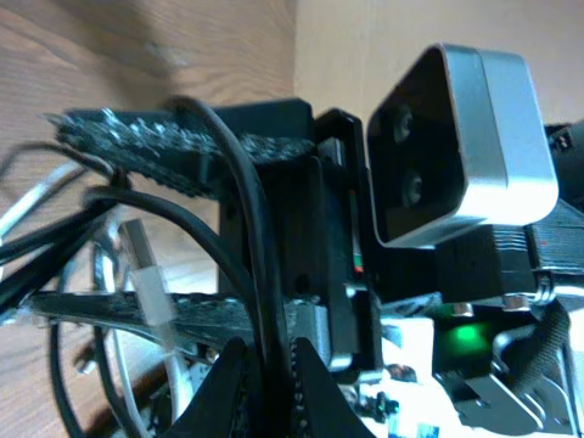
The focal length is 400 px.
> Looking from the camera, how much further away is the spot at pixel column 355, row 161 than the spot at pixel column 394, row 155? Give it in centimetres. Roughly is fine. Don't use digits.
three centimetres
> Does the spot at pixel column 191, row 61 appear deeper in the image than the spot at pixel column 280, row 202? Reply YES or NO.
YES
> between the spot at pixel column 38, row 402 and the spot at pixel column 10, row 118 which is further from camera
the spot at pixel column 38, row 402
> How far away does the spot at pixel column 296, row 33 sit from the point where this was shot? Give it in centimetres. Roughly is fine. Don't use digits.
ninety-three centimetres
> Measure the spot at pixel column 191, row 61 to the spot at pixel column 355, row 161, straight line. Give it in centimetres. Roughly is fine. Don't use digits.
forty-seven centimetres
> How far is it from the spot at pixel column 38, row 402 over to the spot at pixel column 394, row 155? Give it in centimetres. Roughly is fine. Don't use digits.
forty-one centimetres
